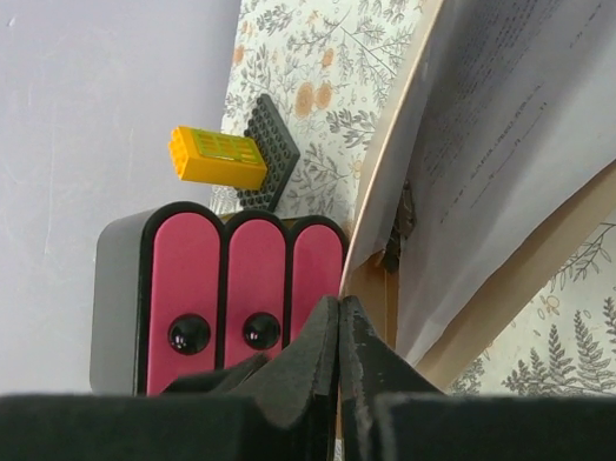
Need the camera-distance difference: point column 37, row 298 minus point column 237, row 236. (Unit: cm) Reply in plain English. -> It's 35.4 centimetres farther away.
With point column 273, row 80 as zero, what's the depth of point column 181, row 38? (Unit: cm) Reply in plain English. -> It's 13.6 centimetres deeper.
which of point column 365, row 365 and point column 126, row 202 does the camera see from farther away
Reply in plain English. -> Point column 126, row 202 is more distant.
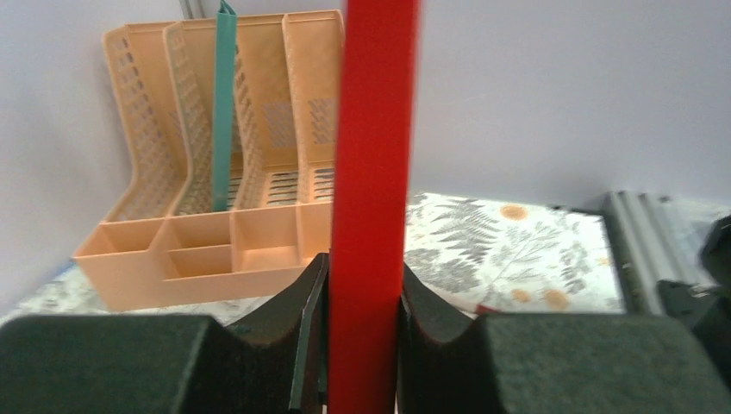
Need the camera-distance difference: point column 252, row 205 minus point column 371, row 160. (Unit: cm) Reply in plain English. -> It's 46.4 centimetres farther away.
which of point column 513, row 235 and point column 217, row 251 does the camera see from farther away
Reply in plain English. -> Point column 513, row 235 is more distant.
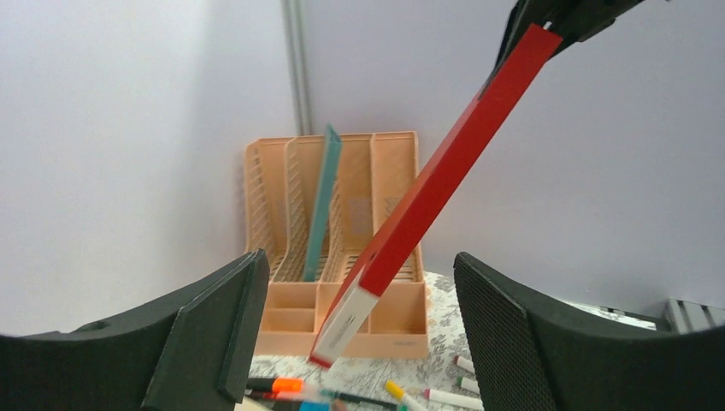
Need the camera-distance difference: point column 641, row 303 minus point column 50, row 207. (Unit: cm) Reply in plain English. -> It's 17.3 centimetres farther away.
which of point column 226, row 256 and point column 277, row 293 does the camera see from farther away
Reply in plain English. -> Point column 226, row 256 is more distant.
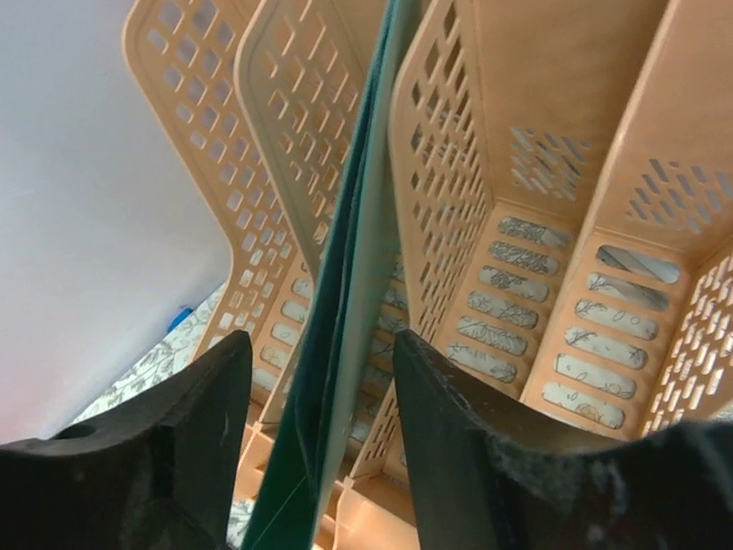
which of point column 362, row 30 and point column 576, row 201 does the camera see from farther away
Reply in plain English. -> Point column 576, row 201 is more distant.
